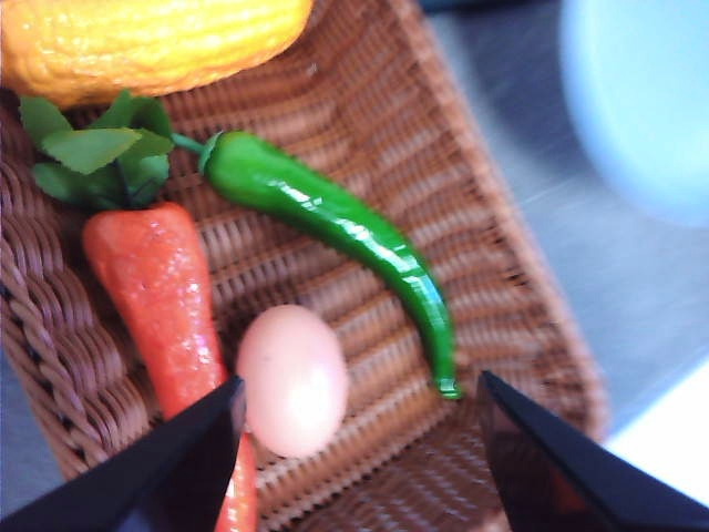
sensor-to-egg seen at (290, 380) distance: 0.190 meters
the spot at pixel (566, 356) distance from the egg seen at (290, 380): 0.125 meters
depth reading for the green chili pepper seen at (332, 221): 0.222 meters
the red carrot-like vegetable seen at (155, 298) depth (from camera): 0.183 meters
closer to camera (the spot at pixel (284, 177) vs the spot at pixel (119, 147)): The spot at pixel (119, 147)
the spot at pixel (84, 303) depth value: 0.180 meters
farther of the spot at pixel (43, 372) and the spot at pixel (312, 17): The spot at pixel (312, 17)
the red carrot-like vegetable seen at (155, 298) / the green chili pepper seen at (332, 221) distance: 0.079 meters
